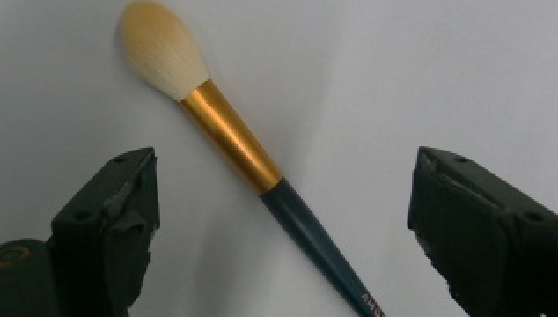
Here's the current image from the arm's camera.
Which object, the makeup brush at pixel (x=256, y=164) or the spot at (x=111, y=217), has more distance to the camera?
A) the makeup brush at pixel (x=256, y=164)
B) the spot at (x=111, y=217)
A) the makeup brush at pixel (x=256, y=164)
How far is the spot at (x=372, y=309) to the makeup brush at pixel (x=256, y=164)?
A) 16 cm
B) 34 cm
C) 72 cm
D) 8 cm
D) 8 cm
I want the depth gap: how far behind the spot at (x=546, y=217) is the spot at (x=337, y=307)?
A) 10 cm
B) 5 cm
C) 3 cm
A) 10 cm
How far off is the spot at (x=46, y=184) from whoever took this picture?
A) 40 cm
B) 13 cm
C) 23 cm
B) 13 cm
